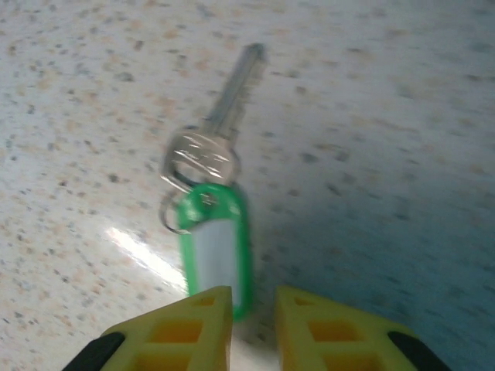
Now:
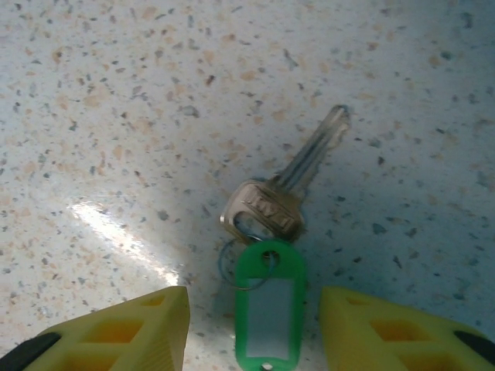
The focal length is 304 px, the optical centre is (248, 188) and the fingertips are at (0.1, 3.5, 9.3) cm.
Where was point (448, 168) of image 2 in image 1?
[370, 85]
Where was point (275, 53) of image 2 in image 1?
[191, 9]
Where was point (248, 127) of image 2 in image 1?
[176, 81]
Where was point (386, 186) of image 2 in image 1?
[310, 114]
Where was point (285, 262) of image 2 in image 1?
[224, 203]
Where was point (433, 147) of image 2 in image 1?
[351, 68]
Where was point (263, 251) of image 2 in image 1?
[202, 194]
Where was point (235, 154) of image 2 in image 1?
[168, 109]
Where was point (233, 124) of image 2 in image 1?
[164, 82]
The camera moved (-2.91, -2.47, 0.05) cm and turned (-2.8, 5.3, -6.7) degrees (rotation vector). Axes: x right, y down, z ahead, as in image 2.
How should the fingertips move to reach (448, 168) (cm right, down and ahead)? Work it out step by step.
In image 1: (370, 85)
Lens distortion: small
With the camera's turn undone = (370, 85) rotated by (2.8, -5.3, 6.7) degrees = (352, 85)
Disparity in x = 352 - 448 = -96 px
Pixels from centre = 352 - 248 = 104 px
Depth = (focal length * move right - pixels from centre * move ahead) / disparity = (304 * (-2.91) - 104 * 0.05) / (-96) = (-884.64 - 5.2) / (-96) = -889.84 / (-96) = 9.3 cm
Right of the camera = (x - centre x) * depth / focal length = (448 - 248) * 9.3 / 304 = 6.1 cm
Down from the camera = (y - centre y) * depth / focal length = (168 - 188) * 9.3 / 304 = -0.6 cm
Offset = (right, down, depth) - fingertips = (6.1, -0.6, 9.3) - (0.1, 3.5, 9.3) = (6.0, -4.1, 0.0) cm
Between the fingers? no
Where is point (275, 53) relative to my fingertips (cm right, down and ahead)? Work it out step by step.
In image 1: (191, 9)
Lens distortion: small
With the camera's turn undone = (191, 9) rotated by (2.8, -5.3, 6.7) degrees = (183, -23)
Disparity in x = 183 - 275 = -92 px
Pixels from centre = 183 - 248 = -65 px
Depth = (focal length * move right - pixels from centre * move ahead) / disparity = (304 * (-2.91) - (-65) * 0.05) / (-92) = (-884.64 - (-3.25)) / (-92) = -881.39 / (-92) = 9.6 cm
Right of the camera = (x - centre x) * depth / focal length = (275 - 248) * 9.6 / 304 = 0.9 cm
Down from the camera = (y - centre y) * depth / focal length = (53 - 188) * 9.6 / 304 = -4.3 cm
Offset = (right, down, depth) - fingertips = (0.9, -4.3, 9.6) - (0.1, 3.5, 9.3) = (0.8, -7.8, 0.3) cm
Between the fingers? no
